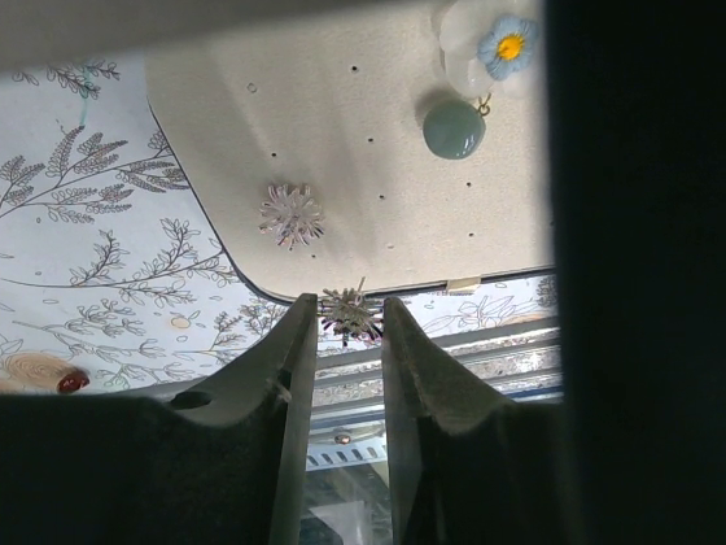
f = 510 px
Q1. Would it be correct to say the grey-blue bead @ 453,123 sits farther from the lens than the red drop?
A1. No.

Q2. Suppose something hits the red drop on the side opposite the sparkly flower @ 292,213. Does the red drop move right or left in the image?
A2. Right.

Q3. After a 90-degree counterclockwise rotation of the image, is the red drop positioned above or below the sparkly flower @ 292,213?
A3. Below.

